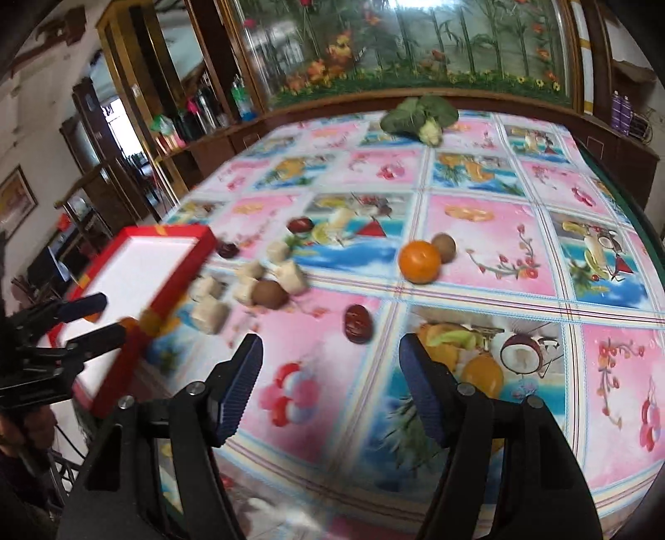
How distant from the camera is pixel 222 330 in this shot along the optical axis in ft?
0.635

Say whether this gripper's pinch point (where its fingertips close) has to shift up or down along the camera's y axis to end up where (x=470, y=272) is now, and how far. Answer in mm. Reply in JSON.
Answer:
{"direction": "up", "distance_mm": 38}

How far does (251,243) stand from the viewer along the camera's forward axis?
27.2 cm

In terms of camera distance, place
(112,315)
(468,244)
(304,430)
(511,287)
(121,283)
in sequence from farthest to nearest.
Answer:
(121,283), (112,315), (468,244), (511,287), (304,430)

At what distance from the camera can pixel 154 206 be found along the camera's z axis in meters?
2.887

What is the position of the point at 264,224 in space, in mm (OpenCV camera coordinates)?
(-76, -58, 291)

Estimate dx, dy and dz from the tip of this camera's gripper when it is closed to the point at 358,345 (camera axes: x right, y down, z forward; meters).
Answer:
(0.018, 0.009, 0.029)

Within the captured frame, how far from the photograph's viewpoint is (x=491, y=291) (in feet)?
0.516

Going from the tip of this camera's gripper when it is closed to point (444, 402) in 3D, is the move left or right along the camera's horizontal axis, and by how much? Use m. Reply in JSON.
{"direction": "right", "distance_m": 0.035}

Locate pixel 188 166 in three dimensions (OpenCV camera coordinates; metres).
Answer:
(-1.175, -0.897, 1.763)

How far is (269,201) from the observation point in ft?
1.085

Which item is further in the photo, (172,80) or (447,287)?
(172,80)

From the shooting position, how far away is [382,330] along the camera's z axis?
0.162 meters

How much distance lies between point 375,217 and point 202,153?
5.343ft

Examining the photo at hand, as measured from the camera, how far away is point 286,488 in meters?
0.100

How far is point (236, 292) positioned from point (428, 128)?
1.182 feet

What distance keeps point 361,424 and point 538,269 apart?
177mm

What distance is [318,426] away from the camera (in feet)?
0.414

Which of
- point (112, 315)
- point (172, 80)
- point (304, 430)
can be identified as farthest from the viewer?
point (172, 80)

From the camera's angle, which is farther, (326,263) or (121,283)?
(121,283)

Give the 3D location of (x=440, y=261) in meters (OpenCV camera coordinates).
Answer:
(0.077, -0.009, 0.167)

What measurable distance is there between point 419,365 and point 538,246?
7.21 inches

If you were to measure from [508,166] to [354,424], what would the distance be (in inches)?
14.20

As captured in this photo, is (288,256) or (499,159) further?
(499,159)

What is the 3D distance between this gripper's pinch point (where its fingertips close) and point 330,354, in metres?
0.033

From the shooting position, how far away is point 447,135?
0.373 meters

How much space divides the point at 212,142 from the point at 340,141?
1.253m
